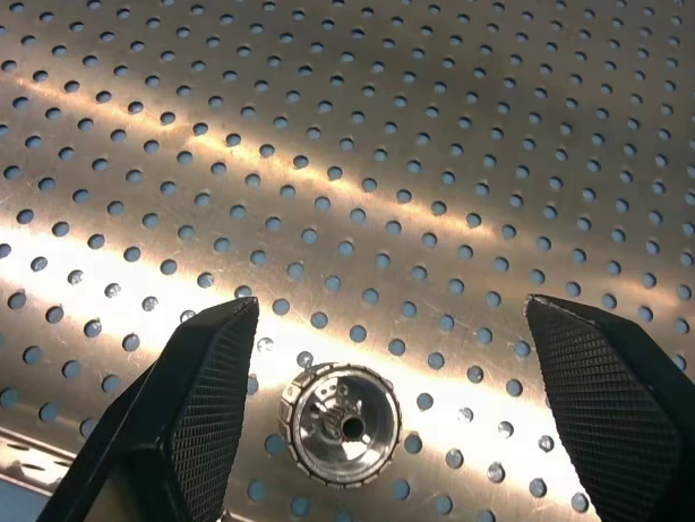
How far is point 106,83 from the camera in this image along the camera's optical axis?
258 millimetres

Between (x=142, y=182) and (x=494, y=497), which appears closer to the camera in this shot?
(x=494, y=497)

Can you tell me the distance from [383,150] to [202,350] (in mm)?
209

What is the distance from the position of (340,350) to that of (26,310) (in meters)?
0.15

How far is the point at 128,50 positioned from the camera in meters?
0.27

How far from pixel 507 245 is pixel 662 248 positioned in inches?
3.81

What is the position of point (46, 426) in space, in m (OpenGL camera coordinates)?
(-0.137, -0.075, -0.199)

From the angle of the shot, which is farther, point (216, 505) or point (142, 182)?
point (142, 182)

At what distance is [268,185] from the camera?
0.25 meters

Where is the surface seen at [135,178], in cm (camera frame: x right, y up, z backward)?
(-11.8, 4.6, -24.4)

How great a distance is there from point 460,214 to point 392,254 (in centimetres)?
4.7

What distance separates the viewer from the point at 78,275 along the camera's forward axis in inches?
8.79

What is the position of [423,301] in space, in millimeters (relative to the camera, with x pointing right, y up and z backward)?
(40, -22, -238)

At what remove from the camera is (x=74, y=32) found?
26.6cm

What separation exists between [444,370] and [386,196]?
9.9 cm

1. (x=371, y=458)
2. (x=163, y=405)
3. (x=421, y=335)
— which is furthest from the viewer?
(x=421, y=335)

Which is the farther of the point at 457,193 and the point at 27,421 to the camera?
the point at 457,193

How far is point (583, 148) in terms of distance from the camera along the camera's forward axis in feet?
0.92

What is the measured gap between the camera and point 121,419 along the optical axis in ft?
0.21

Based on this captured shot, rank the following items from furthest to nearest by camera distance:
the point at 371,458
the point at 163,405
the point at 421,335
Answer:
1. the point at 421,335
2. the point at 371,458
3. the point at 163,405

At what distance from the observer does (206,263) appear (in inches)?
9.14

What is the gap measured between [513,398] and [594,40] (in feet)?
0.85

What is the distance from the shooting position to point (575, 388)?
85 millimetres
